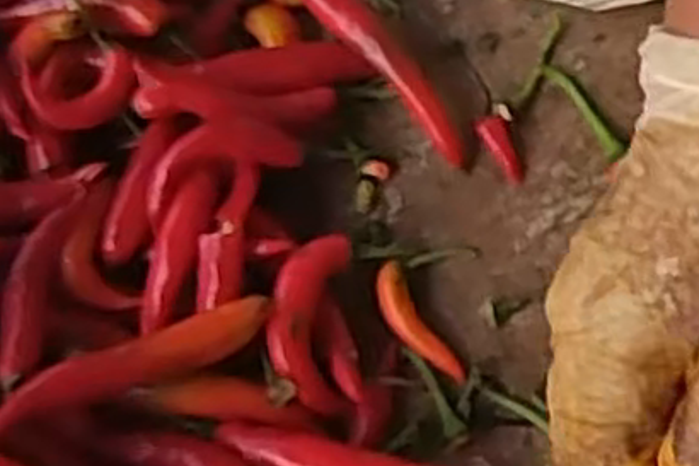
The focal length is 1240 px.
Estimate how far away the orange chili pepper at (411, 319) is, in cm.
50.3
